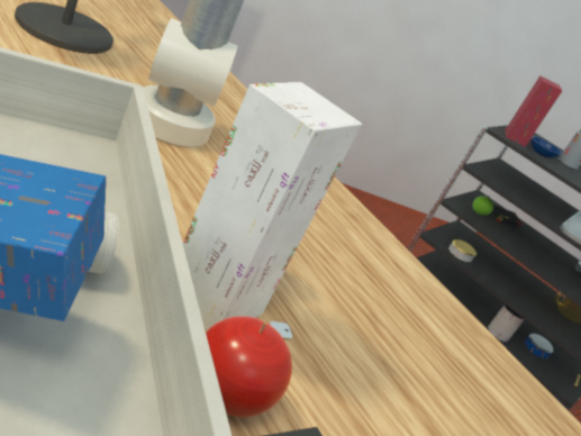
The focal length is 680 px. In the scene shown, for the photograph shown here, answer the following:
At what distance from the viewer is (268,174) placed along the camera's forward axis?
521 mm

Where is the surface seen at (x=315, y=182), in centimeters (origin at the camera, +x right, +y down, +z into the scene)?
(1.9, -2.8, 54.7)

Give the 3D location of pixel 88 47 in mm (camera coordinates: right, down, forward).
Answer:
(-296, -249, 976)

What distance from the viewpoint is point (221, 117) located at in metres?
0.997

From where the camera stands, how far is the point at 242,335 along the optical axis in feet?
1.624

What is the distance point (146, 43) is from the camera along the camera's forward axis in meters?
1.126

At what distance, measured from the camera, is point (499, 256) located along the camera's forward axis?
246.5cm

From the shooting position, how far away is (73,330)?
0.518 meters

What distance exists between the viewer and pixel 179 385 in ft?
1.522

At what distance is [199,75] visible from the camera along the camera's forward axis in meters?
0.819

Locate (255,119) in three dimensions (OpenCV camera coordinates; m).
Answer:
(-0.027, -0.075, 0.519)

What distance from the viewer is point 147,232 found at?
60.3 cm
